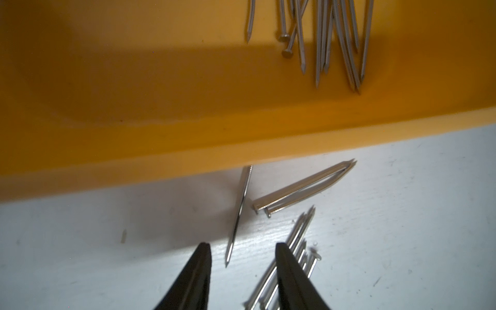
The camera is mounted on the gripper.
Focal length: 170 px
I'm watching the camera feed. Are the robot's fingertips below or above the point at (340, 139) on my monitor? Below
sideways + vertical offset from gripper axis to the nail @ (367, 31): 8.0 cm to the right; 10.2 cm up
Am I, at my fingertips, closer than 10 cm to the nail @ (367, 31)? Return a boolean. False
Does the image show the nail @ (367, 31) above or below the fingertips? Above
